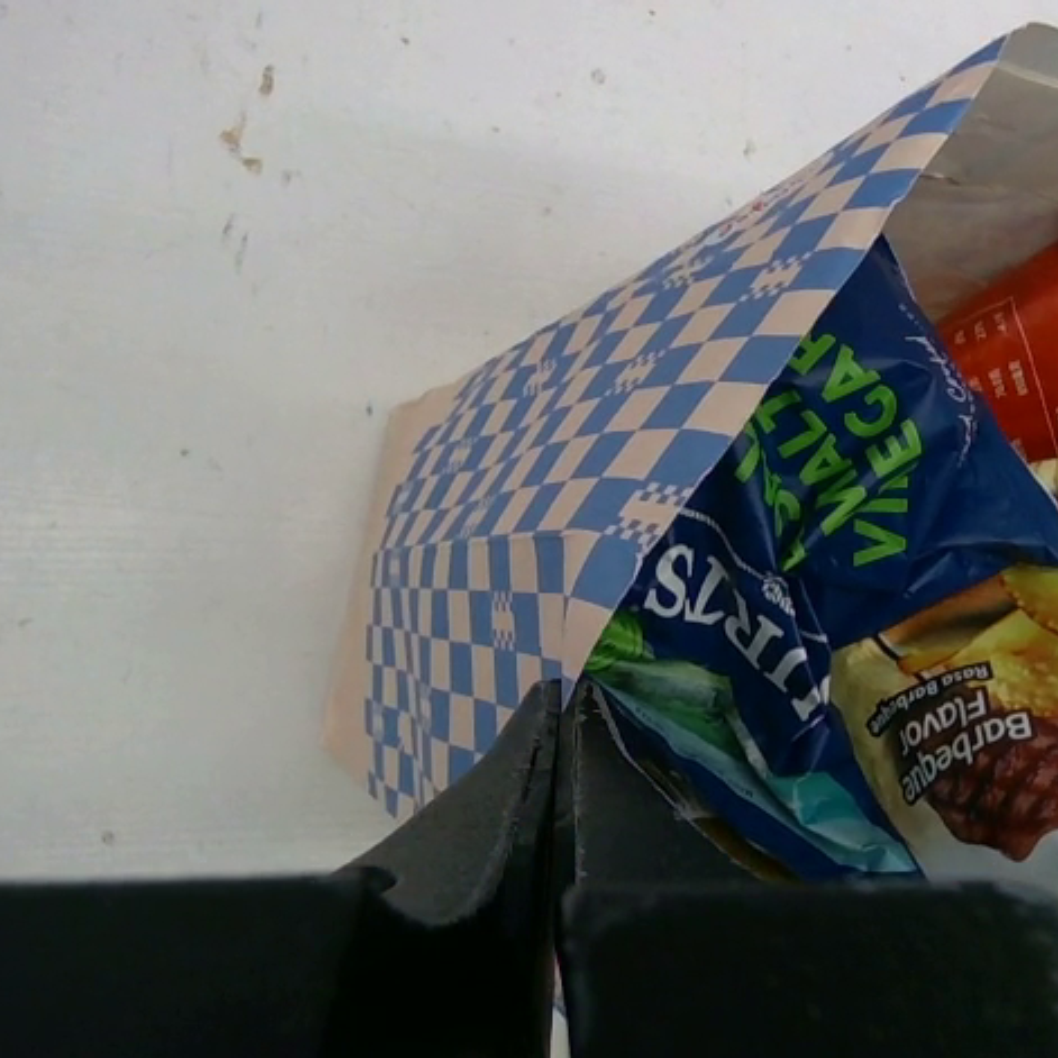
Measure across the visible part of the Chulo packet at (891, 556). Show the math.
Actual size ≈ 11.9 cm
Edge pixels: (712, 806), (991, 418)
Size in pixels = sqrt((991 - 712)^2 + (806 - 418)^2) = 478 px
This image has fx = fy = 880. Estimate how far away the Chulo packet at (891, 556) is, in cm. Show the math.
Distance = focal length * actual size / size in pixels = 880 * 11.9 / 478 = 21.9 cm
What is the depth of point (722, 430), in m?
0.148
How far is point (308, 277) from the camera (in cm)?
38.4
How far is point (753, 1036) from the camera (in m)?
0.030
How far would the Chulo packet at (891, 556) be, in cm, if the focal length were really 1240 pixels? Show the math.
Distance = focal length * actual size / size in pixels = 1240 * 11.9 / 478 = 30.9 cm
